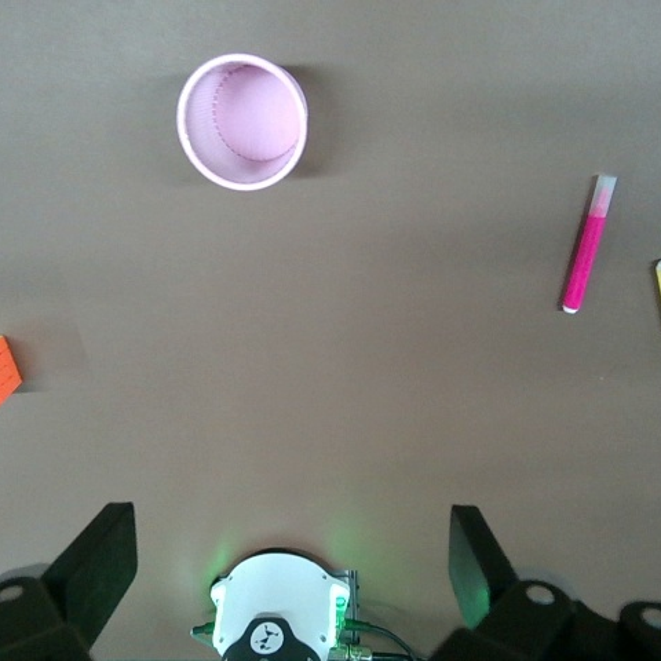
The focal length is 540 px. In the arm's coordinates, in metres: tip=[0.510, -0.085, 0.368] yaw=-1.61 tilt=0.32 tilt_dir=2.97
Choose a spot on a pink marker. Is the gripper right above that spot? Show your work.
Pink marker: pixel (585, 241)
Going straight down, the gripper lands at: (330, 246)
Gap right in the image ≈ 0.237 m
Gap up in the image ≈ 0.002 m
Image right, in the arm's axes = (cos(yaw), sin(yaw)) = (cos(-1.61), sin(-1.61)) = (-0.039, -0.999)
Image up, in the arm's axes = (-sin(yaw), cos(yaw)) = (0.999, -0.039)
Move = gap right · image right + gap up · image up = 0.237 · (-0.039, -0.999) + 0.002 · (0.999, -0.039) = (-0.007, -0.237) m
Target = tip + move = (0.510, -0.085) + (-0.007, -0.237) = (0.503, -0.322) m
Length of the move = √((-0.007)² + (-0.237)²) = 0.237 m
Lined up (within 0.02 m)? 0.237 ≥ 0.02, so no
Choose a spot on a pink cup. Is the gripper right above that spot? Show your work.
Pink cup: pixel (241, 121)
Going straight down, the gripper lands at: (330, 246)
Gap right in the image ≈ -0.072 m
Gap up in the image ≈ 0.112 m
Image right, in the arm's axes = (cos(yaw), sin(yaw)) = (cos(-1.61), sin(-1.61)) = (-0.039, -0.999)
Image up, in the arm's axes = (-sin(yaw), cos(yaw)) = (0.999, -0.039)
Move = gap right · image right + gap up · image up = -0.072 · (-0.039, -0.999) + 0.112 · (0.999, -0.039) = (0.115, 0.068) m
Target = tip + move = (0.510, -0.085) + (0.115, 0.068) = (0.625, -0.017) m
Length of the move = √(0.115² + 0.068²) = 0.134 m
Lined up (within 0.02 m)? 0.134 ≥ 0.02, so no
